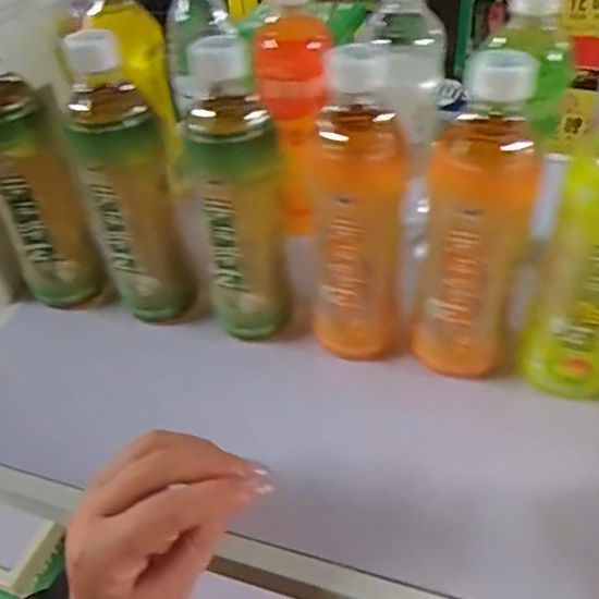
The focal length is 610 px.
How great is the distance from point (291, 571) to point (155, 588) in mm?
84

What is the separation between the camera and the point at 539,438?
0.396 meters

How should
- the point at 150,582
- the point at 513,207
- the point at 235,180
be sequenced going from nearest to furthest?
1. the point at 150,582
2. the point at 513,207
3. the point at 235,180

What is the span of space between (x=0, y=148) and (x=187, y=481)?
0.265m

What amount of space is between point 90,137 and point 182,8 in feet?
0.590

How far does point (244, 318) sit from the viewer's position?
0.463 m

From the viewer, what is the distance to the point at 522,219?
35.5 centimetres

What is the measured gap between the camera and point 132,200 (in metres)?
0.428

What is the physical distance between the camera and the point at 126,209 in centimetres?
42.7

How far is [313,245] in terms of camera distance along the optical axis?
1.349ft

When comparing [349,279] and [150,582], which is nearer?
[150,582]

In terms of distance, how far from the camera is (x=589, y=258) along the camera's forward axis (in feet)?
1.146

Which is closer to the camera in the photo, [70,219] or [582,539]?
[582,539]

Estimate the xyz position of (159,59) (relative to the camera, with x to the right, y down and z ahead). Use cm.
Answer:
(-12.9, -22.1, 56.4)

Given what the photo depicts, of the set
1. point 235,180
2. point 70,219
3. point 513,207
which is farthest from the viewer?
point 70,219

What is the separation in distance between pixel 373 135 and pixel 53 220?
0.251 metres

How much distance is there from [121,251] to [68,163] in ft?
0.235

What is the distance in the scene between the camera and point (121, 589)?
0.294 metres

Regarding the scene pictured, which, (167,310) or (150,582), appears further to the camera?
(167,310)

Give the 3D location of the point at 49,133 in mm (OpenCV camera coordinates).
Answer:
(-164, -109, 402)

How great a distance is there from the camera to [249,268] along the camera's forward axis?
43.7 centimetres

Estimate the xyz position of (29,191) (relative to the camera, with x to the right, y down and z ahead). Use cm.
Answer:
(-19.3, -7.7, 43.7)

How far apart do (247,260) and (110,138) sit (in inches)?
4.76
